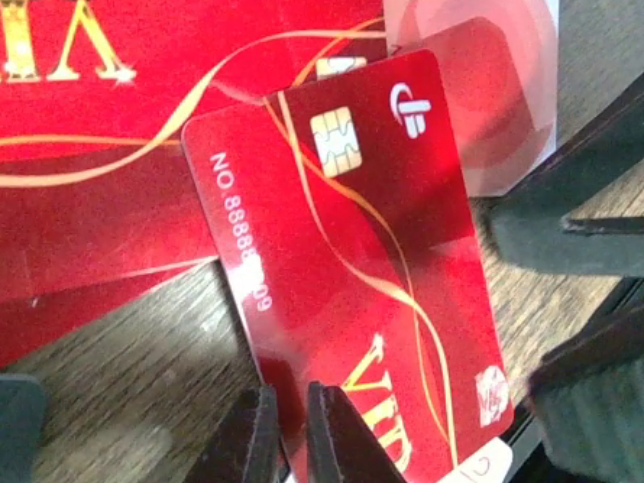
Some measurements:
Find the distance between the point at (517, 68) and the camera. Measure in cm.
Estimated at 12.5 cm.

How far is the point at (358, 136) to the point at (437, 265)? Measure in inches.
It's about 1.3 in.

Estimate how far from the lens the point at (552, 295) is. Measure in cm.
The camera is 14.0 cm from the point at (552, 295).

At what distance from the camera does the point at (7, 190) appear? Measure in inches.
Looks like 2.9 in.

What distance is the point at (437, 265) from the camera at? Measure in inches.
Maybe 4.6 in.

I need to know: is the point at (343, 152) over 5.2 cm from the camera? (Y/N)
Y

